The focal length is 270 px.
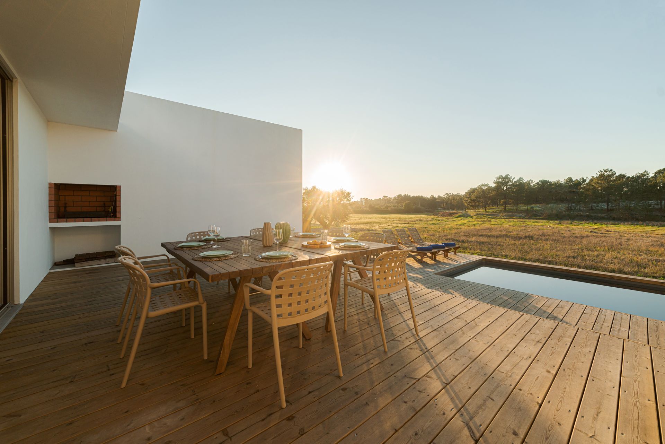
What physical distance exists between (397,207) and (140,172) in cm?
783

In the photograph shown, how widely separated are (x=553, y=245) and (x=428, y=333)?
6.61 meters

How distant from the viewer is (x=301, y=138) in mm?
7910

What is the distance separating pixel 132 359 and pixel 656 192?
10.1 metres

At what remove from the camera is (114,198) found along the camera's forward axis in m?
5.59

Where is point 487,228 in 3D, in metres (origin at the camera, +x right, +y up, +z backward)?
(5.05, -0.21, -8.63)

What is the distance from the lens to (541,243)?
717 cm

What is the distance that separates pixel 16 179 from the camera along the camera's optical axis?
311 centimetres

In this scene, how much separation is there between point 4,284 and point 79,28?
2.92m

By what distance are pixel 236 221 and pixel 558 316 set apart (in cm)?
630

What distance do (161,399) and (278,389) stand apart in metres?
0.70

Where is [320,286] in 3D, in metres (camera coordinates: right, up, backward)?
(-0.08, -0.46, -1.89)

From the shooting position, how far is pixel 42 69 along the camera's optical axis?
2.98m

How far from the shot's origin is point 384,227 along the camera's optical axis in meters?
8.73

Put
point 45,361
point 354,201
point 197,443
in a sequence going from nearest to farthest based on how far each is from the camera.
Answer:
1. point 197,443
2. point 45,361
3. point 354,201

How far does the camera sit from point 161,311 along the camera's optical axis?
1893 mm

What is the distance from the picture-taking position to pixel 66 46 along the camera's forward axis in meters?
2.55

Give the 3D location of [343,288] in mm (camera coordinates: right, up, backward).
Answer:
(161, -1010, -4039)

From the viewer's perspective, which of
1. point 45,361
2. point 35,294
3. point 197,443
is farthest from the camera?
point 35,294

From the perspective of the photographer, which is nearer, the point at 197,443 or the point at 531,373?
the point at 197,443

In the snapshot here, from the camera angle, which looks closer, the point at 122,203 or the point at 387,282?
the point at 387,282

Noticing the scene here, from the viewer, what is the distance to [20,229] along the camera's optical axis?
10.5 ft

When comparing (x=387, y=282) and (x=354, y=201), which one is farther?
(x=354, y=201)
